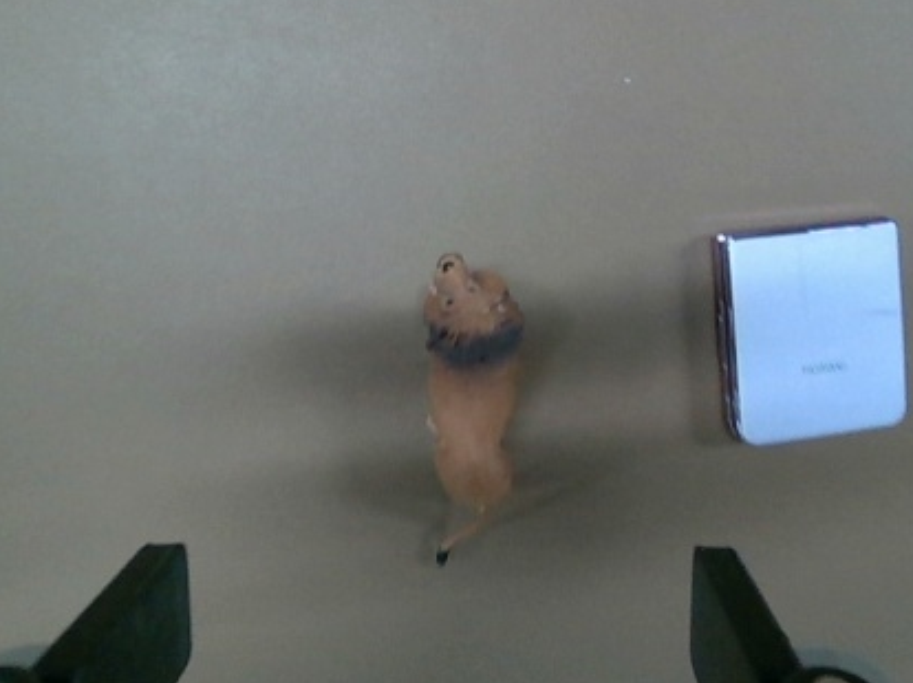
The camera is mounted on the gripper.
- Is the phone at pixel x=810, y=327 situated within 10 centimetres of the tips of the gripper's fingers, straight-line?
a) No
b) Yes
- a
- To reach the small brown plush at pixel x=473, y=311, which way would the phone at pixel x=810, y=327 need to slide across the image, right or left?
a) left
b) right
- a
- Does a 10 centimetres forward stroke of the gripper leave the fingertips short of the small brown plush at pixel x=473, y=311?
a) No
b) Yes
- b
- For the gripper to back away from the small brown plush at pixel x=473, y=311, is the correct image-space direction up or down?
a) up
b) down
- b
